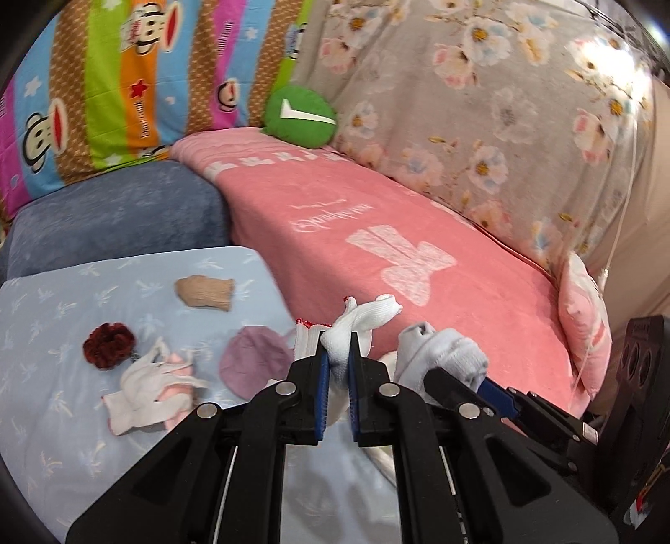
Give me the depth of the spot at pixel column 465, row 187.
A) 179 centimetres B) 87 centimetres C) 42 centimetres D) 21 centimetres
B
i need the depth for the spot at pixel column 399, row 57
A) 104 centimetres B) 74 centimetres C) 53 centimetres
B
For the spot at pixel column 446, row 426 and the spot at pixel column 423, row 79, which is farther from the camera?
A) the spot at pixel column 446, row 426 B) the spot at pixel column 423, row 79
B
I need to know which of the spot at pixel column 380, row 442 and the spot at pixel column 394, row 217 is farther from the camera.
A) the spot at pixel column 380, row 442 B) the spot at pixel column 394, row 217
B
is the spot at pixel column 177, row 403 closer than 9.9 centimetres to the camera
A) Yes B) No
B
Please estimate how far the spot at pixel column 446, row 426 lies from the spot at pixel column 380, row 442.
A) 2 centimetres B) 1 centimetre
A
